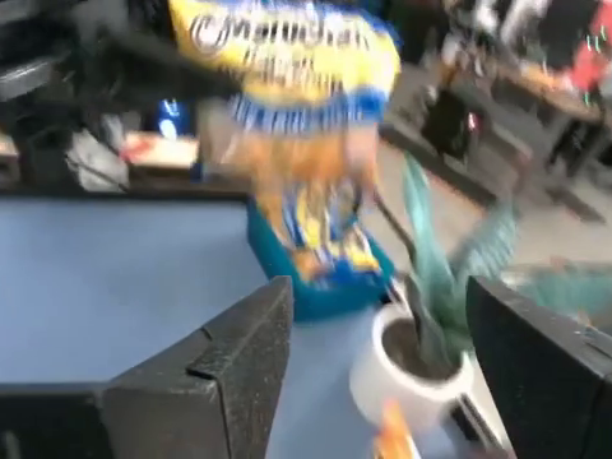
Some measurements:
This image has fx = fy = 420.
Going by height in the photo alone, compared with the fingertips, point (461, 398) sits lower.
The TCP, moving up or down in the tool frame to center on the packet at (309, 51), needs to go 3 inches up.
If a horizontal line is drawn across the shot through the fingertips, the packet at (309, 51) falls above it.
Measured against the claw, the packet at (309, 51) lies left.
